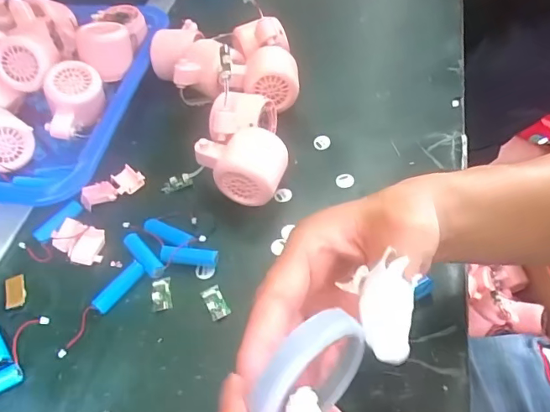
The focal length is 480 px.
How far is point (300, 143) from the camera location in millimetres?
485

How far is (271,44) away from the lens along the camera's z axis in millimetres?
512

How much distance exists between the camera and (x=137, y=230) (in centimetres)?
43.1

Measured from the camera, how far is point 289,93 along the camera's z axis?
0.485m

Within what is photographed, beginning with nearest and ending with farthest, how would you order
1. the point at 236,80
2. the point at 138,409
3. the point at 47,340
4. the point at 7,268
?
the point at 138,409
the point at 47,340
the point at 7,268
the point at 236,80

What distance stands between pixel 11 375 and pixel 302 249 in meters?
0.258

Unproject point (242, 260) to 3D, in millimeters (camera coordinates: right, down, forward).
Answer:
(-28, 47, 414)

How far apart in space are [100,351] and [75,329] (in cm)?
3.2

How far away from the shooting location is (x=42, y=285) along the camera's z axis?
1.366 ft

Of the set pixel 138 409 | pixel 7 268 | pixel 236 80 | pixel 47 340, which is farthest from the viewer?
pixel 236 80

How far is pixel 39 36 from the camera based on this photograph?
54.0 centimetres

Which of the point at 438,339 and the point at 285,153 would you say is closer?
the point at 438,339

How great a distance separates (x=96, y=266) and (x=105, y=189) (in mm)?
85

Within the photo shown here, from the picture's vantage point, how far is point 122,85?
53.8 centimetres

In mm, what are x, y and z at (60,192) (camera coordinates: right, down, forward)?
(-193, -12, 434)

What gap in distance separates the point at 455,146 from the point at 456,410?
239 mm

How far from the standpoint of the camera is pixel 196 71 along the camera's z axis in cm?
51.4

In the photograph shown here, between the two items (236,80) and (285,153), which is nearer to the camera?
(285,153)

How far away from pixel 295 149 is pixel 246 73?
95 millimetres

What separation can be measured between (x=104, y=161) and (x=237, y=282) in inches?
7.71

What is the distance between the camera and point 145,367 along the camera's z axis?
0.357m

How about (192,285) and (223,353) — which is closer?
(223,353)

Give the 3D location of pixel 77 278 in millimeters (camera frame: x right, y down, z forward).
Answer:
(-171, 62, 416)
